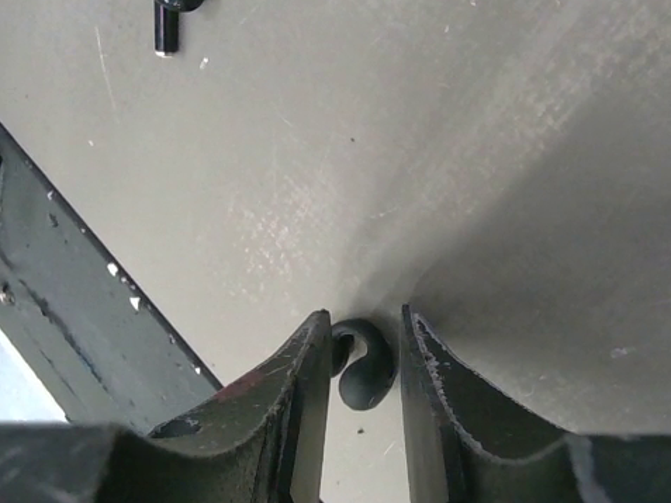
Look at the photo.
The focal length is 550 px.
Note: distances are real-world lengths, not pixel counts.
Input: how far pixel [162, 253] from pixel [168, 11]
No need to be exact.
Output: Approx. 9 cm
Input: Pixel [158, 247] and pixel [234, 396]: which one is nearer to the camera?
Output: Pixel [234, 396]
Input: How far off is pixel [68, 246] from pixel [158, 247]? No need to be exact.
Output: Approx. 6 cm
Input: How far is pixel [168, 11] from me, looking through this camera? No need to be exact.
Output: Approx. 16 cm
Input: What's the distance from my viewpoint to pixel [162, 253]? No need to be exact.
Output: Approx. 21 cm
Input: I want the depth gap: how far behind pixel [266, 21] is pixel [68, 246]? No need to be exact.
Output: Approx. 10 cm
